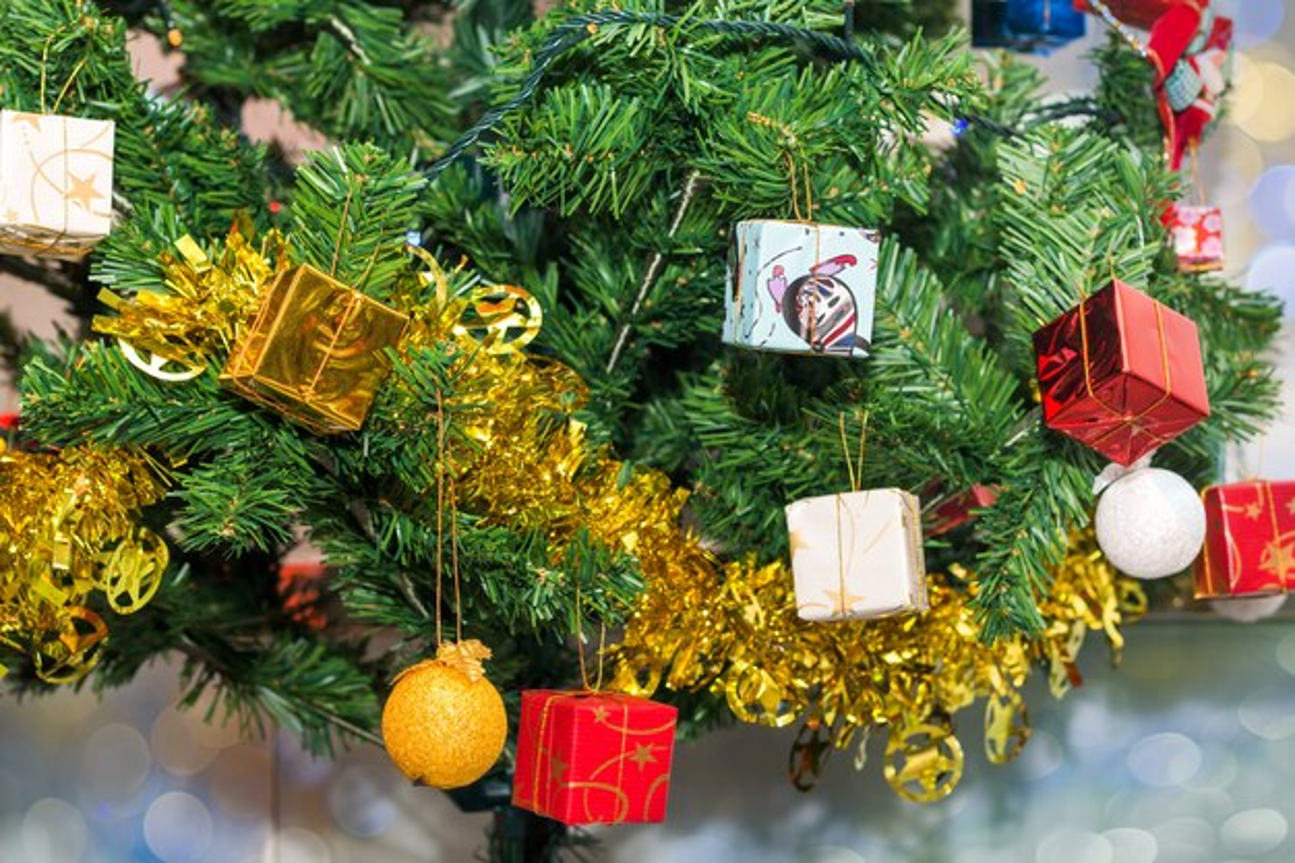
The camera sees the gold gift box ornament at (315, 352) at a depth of 801 mm.
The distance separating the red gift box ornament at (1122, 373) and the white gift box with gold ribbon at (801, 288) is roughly 106 mm.
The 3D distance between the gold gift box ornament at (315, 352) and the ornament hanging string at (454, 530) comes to 83 mm.
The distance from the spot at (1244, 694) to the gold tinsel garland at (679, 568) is 350 mm.
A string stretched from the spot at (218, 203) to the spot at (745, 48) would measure 196 mm.
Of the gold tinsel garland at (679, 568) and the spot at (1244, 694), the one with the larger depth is the spot at (1244, 694).
